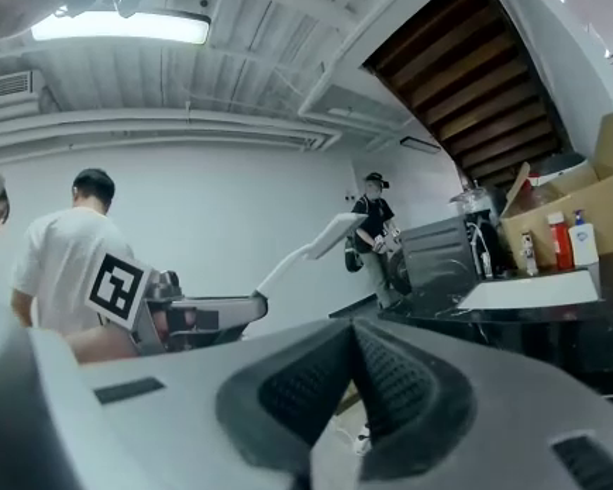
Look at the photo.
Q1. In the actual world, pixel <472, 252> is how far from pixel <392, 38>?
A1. 1.95 m

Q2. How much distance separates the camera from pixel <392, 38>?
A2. 1.26 m

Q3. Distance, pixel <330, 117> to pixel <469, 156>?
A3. 1.85 m

